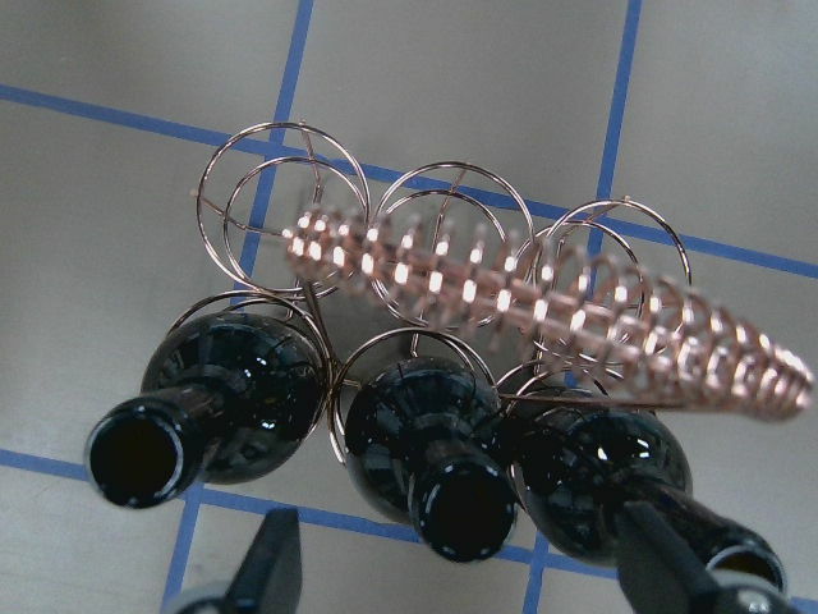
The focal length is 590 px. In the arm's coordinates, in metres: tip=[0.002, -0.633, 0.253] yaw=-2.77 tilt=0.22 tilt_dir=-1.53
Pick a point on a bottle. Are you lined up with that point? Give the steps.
Bottle: pixel (228, 403)
Where the gripper would land: (456, 525)
Error right in the image: about -0.069 m
Error up in the image: about 0.033 m
Image right, in the arm's axes = (cos(yaw), sin(yaw)) = (cos(-2.77), sin(-2.77)) = (-0.932, -0.363)
Image up, in the arm's axes = (-sin(yaw), cos(yaw)) = (0.363, -0.932)
Move = error right * image right + error up * image up = -0.069 * (-0.932, -0.363) + 0.033 * (0.363, -0.932) = (0.076, -0.006) m
Goal = tip + move = (0.002, -0.633) + (0.076, -0.006) = (0.078, -0.639) m
Distance to move = sqrt(0.076^2 + (-0.006)^2) = 0.076 m
Lined up (within 0.02 m)? 0.076 >= 0.02, so no
